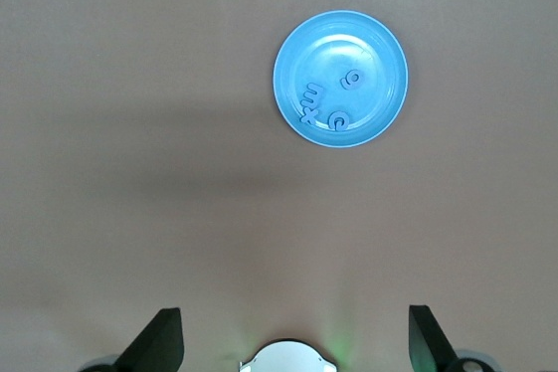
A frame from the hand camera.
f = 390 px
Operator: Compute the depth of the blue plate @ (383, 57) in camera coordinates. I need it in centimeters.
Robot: 56.3 cm
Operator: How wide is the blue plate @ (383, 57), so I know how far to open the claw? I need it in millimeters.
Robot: 196 mm
